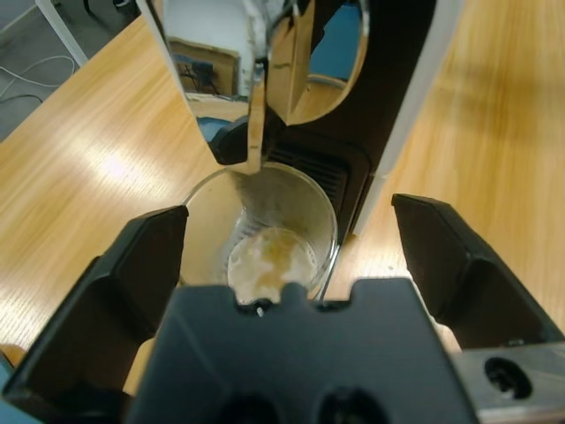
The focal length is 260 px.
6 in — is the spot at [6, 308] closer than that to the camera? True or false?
false

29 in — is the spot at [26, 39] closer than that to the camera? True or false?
false

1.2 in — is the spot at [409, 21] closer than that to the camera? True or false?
false

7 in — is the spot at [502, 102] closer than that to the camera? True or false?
false

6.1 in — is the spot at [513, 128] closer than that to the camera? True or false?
false

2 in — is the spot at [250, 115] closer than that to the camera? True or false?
false

